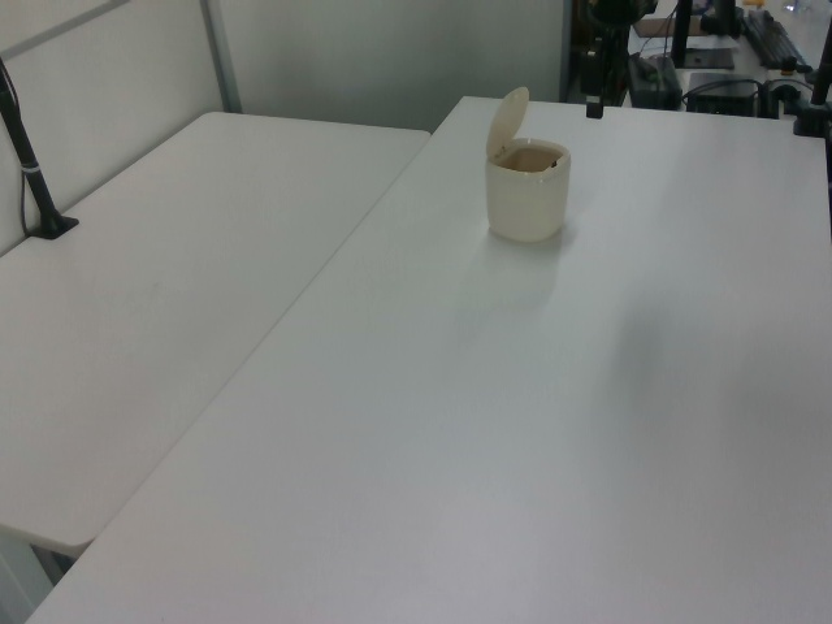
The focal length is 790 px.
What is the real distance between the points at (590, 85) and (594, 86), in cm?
0.8
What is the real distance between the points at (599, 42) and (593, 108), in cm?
8.7
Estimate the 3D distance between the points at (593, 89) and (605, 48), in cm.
5.0
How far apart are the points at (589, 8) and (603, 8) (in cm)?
1.9
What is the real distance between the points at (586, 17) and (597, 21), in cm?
1.5
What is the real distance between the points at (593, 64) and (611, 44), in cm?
4.8
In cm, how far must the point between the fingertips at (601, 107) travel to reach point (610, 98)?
2.9
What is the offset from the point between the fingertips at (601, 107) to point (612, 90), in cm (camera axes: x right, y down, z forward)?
1.8, -2.5, 0.8
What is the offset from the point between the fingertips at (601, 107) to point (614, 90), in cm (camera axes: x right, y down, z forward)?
1.9, -2.5, 0.7
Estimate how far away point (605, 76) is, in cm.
100.7
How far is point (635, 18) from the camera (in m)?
0.970
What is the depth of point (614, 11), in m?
0.952
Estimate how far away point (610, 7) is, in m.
0.949
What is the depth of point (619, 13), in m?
0.954
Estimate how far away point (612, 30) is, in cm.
98.7
